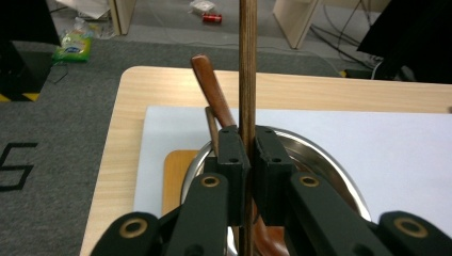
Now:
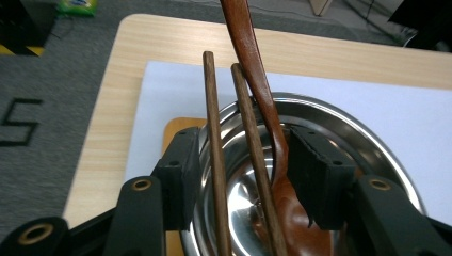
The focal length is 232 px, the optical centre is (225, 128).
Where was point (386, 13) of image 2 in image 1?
[355, 43]
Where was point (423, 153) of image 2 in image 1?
[377, 165]
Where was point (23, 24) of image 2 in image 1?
[20, 72]
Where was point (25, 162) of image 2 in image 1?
[18, 207]
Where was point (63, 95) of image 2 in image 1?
[58, 137]
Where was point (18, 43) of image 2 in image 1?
[15, 90]
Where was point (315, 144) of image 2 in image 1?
on the gripper
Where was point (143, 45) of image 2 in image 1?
[142, 92]
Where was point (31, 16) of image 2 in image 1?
[28, 65]
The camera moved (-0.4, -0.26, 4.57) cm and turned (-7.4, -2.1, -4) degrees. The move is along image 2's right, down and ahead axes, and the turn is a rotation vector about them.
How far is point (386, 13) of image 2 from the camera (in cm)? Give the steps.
Same point in image 1: (355, 43)
Lens distortion: small
With the camera's turn undone = (355, 43) rotated by (7.4, 2.1, 4) degrees = (381, 15)
Shift in x = 381 - 386 = -5 px, too small to triangulate
Depth by eye: about 170.0 cm
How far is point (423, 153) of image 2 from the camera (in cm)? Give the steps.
Same point in image 1: (377, 165)
Lens distortion: small
With the camera's turn undone = (377, 165) rotated by (7.4, 2.1, 4) degrees = (385, 146)
Shift in x = 385 - 423 = -38 px
Pixels from centre = 385 - 225 = 160 px
Depth = (focal length * move right - pixels from centre * move ahead) / shift = (232 * (-0.4) - 160 * 4.57) / (-38) = (-92.8 - 731.2) / (-38) = -824 / (-38) = 21.7 cm
